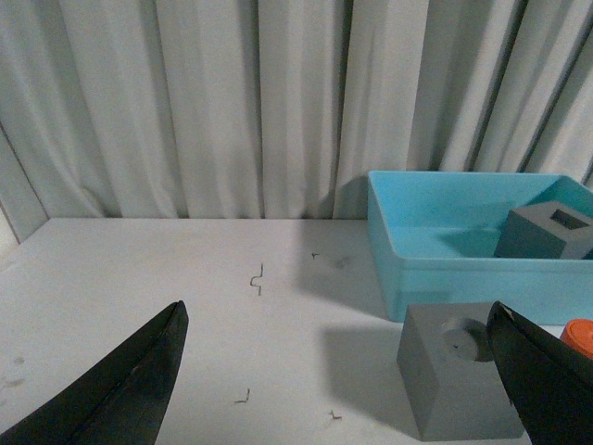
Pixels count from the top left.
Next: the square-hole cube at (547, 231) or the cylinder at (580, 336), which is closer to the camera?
The cylinder

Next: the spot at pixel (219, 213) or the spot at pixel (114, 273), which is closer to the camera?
The spot at pixel (114, 273)

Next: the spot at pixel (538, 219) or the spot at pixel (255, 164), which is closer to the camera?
The spot at pixel (538, 219)

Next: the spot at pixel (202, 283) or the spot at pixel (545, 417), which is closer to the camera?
The spot at pixel (545, 417)

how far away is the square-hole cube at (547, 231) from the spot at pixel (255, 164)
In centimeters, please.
42.2 centimetres

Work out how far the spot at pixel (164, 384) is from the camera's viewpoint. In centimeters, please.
8.6 centimetres

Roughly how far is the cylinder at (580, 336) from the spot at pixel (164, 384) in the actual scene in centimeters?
37.1 centimetres

